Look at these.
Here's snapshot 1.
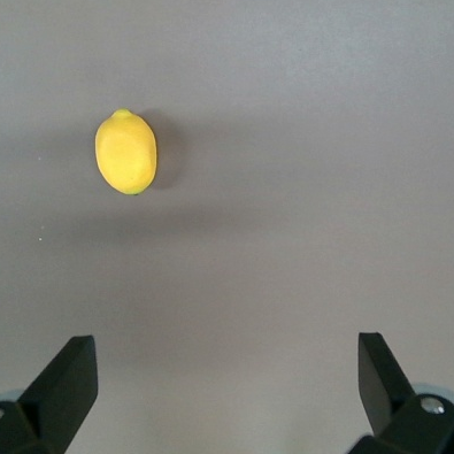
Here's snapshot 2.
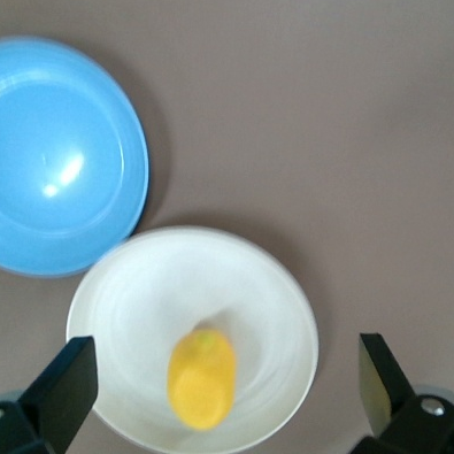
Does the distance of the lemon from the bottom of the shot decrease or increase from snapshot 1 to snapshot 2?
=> decrease
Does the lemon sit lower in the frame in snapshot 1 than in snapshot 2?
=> no
